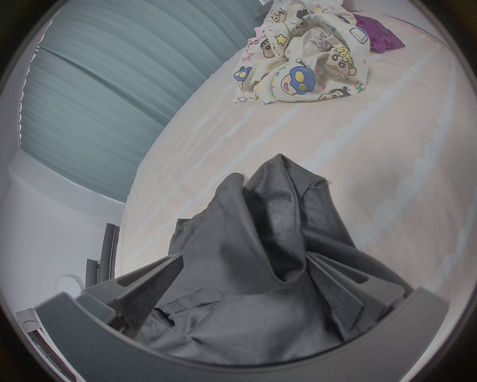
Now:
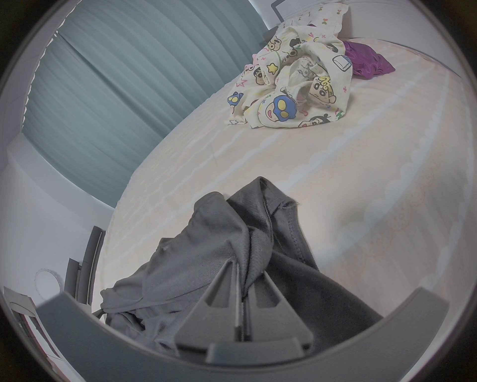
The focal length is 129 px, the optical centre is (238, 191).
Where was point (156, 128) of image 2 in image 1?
[156, 117]
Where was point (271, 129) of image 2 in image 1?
[287, 104]
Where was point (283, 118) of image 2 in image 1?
[301, 91]
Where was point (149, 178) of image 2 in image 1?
[157, 169]
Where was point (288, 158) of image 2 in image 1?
[313, 133]
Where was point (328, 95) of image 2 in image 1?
[348, 66]
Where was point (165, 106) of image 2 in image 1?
[162, 94]
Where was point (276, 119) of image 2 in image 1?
[294, 92]
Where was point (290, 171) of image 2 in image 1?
[317, 148]
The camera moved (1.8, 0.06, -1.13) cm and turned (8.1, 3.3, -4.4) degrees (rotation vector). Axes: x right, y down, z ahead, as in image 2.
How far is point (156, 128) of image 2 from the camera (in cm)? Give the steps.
Same point in image 1: (156, 117)
Lens distortion: too large to triangulate
Estimated depth ~ 119.6 cm
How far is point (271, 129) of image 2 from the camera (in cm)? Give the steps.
Same point in image 1: (287, 104)
Lens distortion: too large to triangulate
Estimated depth ~ 19.0 cm
